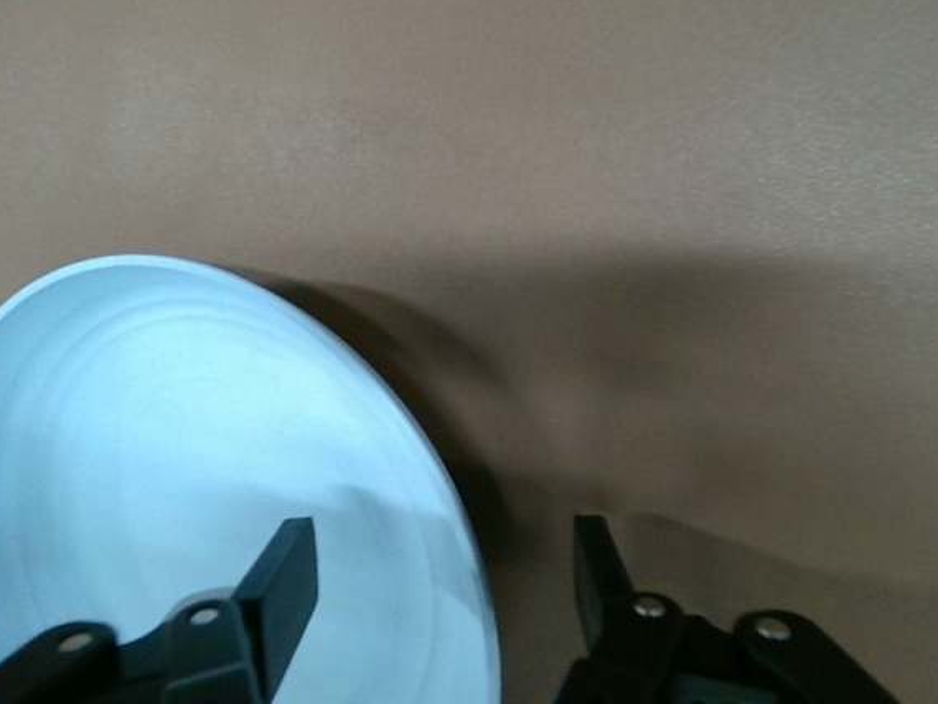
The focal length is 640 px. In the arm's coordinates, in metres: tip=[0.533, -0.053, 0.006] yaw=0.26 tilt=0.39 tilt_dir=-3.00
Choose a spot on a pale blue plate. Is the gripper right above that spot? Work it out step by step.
Pale blue plate: pixel (170, 457)
Spot straight below the gripper: (449, 537)
Gap right in the image ≈ -0.101 m
Gap up in the image ≈ 0.009 m
Image right, in the arm's axes = (cos(yaw), sin(yaw)) = (cos(0.26), sin(0.26)) = (0.966, 0.257)
Image up, in the arm's axes = (-sin(yaw), cos(yaw)) = (-0.257, 0.966)
Move = gap right × image right + gap up × image up = -0.101 × (0.966, 0.257) + 0.009 × (-0.257, 0.966) = (-0.100, -0.017) m
Goal = tip + move = (0.533, -0.053) + (-0.100, -0.017) = (0.433, -0.070) m
Distance to move = √((-0.100)² + (-0.017)²) = 0.101 m
Lined up (within 0.02 m)? 0.101 ≥ 0.02, so no
